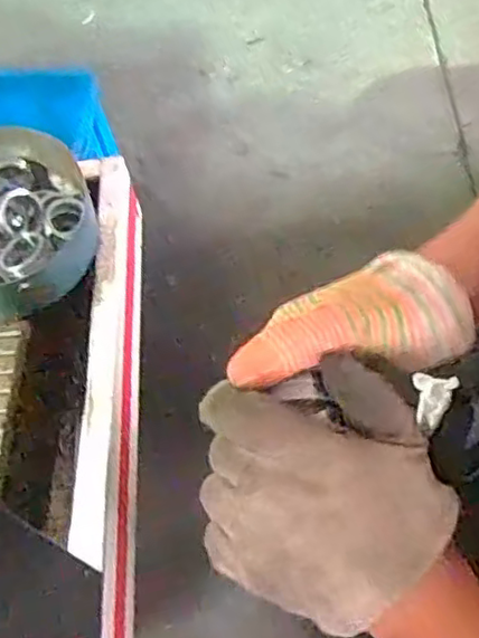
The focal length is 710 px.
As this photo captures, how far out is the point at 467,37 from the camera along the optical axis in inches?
73.23

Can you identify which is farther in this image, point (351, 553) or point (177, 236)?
point (177, 236)

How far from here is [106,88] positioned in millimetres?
1818

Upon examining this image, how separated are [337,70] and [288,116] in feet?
0.65

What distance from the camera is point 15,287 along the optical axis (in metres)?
0.67

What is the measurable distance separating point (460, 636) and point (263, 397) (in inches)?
5.26

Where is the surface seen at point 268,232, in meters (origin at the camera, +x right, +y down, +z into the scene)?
(0.064, -0.195, 1.614)

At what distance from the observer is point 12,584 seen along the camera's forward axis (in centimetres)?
56.2

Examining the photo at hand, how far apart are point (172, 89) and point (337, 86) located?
42.6 cm

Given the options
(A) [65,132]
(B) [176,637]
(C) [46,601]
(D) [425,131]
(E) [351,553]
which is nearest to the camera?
(E) [351,553]

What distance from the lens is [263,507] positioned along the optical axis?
1.014 ft

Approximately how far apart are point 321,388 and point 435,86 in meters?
1.66

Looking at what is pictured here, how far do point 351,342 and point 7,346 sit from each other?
480 mm

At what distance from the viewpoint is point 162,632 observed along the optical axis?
1238 mm

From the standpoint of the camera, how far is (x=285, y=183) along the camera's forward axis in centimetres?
168.8

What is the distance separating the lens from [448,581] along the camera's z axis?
0.33 metres

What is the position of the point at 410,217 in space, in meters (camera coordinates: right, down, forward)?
(0.389, -0.233, 1.643)

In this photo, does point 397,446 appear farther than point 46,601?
No

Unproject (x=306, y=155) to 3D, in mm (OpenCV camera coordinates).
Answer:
(162, -399, 1740)

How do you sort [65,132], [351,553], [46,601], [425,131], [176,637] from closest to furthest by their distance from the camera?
[351,553], [46,601], [176,637], [65,132], [425,131]

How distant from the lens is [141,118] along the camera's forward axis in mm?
1765

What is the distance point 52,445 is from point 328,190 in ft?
3.59

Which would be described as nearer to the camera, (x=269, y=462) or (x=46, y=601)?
(x=269, y=462)
